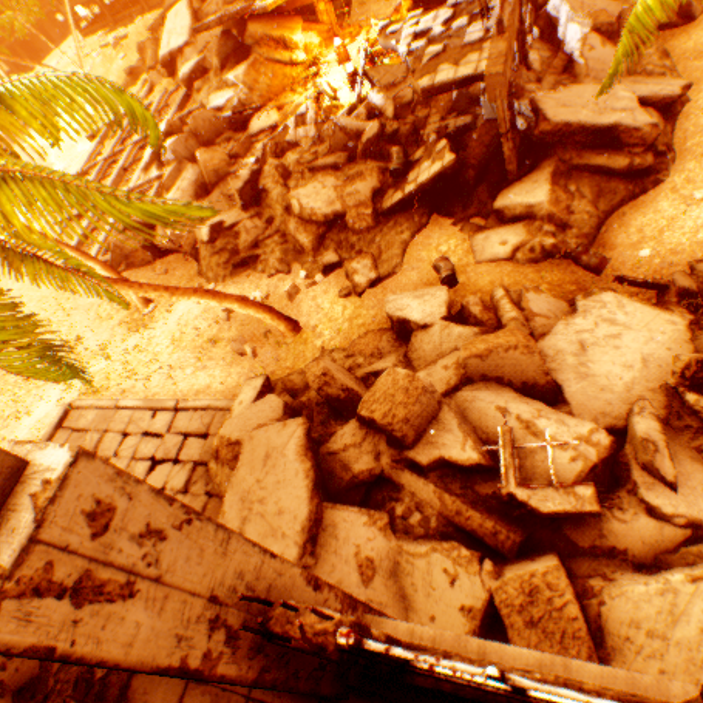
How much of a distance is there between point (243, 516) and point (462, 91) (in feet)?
50.3

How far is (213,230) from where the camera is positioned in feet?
59.6

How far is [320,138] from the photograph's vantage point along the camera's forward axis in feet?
60.6

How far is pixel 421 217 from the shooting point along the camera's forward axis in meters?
16.0

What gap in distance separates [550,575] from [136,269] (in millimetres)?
20354

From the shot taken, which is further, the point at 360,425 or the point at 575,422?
the point at 360,425

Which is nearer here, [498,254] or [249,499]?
[249,499]

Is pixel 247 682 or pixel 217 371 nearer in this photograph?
pixel 247 682

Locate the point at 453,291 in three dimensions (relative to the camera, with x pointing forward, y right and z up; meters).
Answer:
(13.79, 2.87, 1.67)

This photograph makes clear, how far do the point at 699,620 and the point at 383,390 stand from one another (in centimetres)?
578

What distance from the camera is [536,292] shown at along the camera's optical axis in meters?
12.5

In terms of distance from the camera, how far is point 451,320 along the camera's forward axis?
12947 millimetres

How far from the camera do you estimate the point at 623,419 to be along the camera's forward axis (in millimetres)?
9024

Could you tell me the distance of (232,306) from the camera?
13.7 metres

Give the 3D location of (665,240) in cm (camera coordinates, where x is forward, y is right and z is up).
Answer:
(1277, 822, 290)

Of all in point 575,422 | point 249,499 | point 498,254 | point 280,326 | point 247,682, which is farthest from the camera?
point 280,326

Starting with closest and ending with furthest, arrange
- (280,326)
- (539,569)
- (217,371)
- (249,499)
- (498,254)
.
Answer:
(539,569)
(249,499)
(498,254)
(280,326)
(217,371)

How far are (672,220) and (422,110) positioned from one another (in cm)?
973

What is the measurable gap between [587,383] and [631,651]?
16.2 ft

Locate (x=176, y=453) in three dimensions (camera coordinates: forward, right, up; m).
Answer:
(14.26, -4.98, -2.94)

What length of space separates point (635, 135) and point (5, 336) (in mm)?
15093

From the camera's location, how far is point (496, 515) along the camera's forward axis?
840 cm

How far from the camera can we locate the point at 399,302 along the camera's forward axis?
13.4 metres
